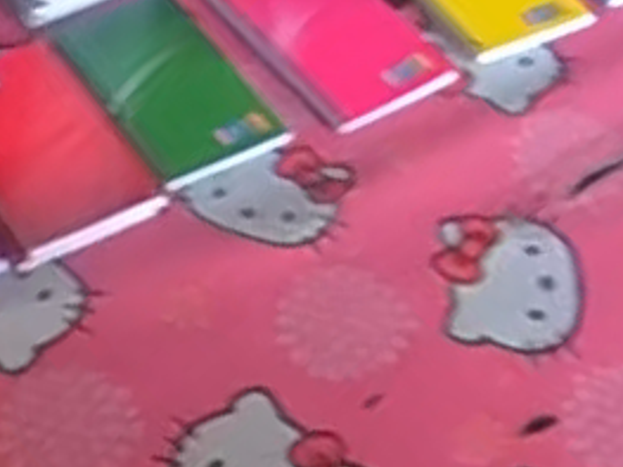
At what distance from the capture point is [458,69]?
828mm

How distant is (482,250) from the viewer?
0.754m

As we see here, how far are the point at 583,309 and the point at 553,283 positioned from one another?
20 mm

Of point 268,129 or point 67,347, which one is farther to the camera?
point 268,129

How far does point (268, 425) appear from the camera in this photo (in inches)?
26.41

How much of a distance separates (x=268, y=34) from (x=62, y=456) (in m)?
0.296

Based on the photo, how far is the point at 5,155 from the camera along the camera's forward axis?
739 mm

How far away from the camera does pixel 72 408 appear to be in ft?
2.160

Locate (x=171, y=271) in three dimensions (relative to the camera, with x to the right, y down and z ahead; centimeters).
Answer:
(-7.1, 2.0, 71.5)

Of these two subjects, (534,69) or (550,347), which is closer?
(550,347)

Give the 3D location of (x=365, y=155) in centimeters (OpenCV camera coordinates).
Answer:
(2.8, -4.3, 77.6)

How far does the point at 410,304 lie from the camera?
28.63 inches

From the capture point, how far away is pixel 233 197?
0.747 meters

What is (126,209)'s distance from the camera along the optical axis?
0.735m

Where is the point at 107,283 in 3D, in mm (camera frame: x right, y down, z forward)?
(-102, 26, 704)

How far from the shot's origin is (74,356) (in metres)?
0.677

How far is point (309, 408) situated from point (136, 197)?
14.7 cm

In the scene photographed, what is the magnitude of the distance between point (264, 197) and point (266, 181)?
0.042 feet

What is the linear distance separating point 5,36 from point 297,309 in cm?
24.2

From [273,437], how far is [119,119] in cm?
20.4
